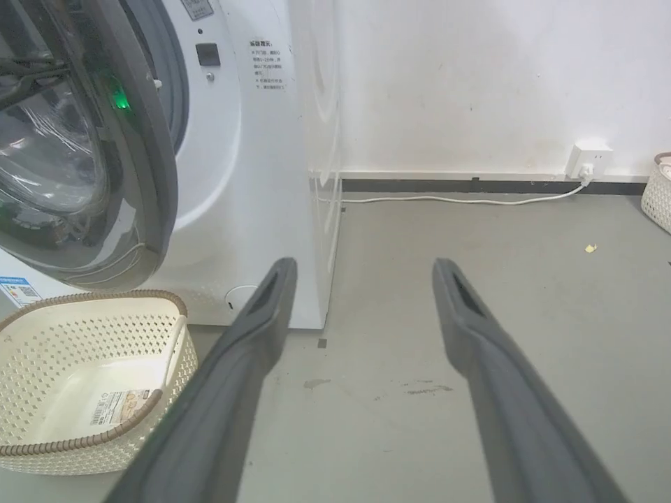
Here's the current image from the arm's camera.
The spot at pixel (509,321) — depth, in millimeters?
658 millimeters.
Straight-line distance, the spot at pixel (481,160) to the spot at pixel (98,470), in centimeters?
103.8 centimeters.
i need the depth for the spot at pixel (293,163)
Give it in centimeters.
41.9 centimeters.
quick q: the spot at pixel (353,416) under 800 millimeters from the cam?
Yes.
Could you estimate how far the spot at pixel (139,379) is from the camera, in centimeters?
60.6 centimeters.
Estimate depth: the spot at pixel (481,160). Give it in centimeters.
94.1 centimeters.
